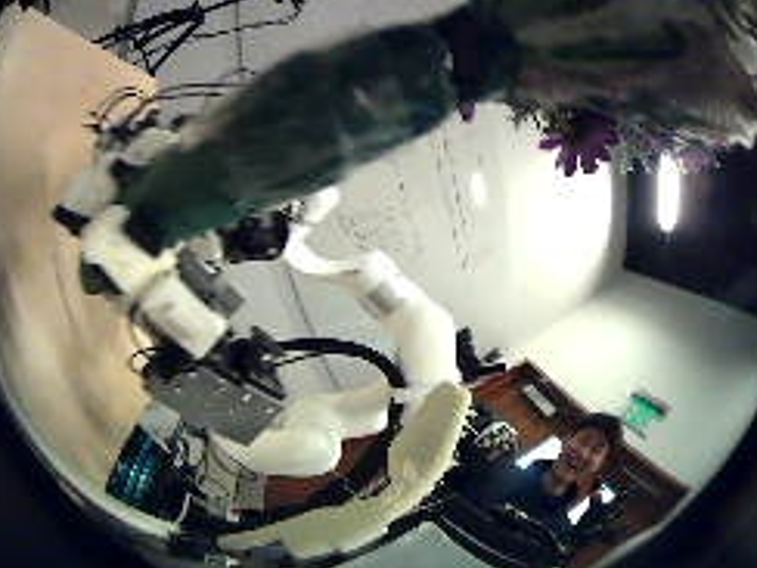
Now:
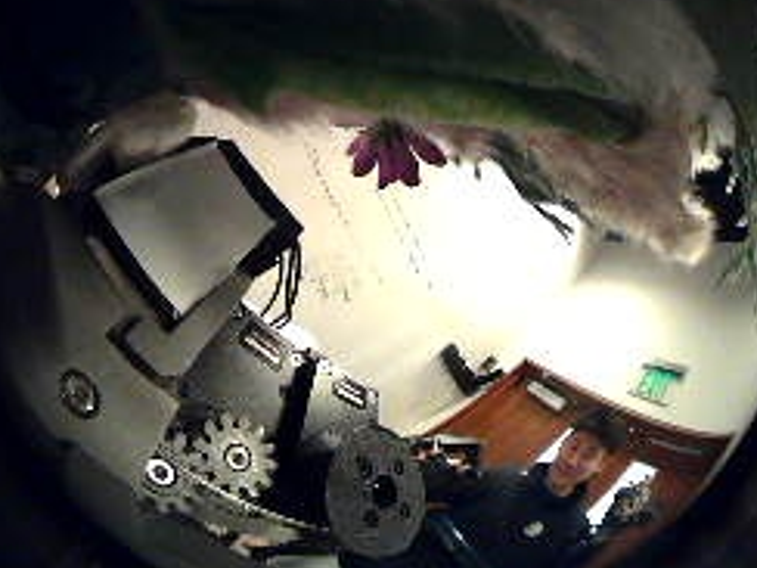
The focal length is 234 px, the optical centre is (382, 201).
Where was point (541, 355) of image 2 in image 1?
[543, 359]
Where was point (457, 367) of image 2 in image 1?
[466, 352]
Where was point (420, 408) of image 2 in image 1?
hidden
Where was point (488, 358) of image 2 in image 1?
[493, 350]
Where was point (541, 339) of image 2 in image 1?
[545, 345]
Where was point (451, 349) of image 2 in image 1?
[464, 333]
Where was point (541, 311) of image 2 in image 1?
[552, 318]
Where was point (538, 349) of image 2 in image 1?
[541, 352]
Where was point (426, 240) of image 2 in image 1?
[472, 220]
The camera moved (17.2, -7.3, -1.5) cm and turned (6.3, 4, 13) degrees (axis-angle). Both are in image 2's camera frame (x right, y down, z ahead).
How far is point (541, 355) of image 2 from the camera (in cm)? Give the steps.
Match in image 1: (543, 359)
Lens distortion: too large to triangulate
Depth by eye ≈ 109.4 cm
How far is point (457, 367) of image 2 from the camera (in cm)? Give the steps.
Match in image 1: (466, 352)
Lens distortion: too large to triangulate
Depth by eye ≈ 107.0 cm
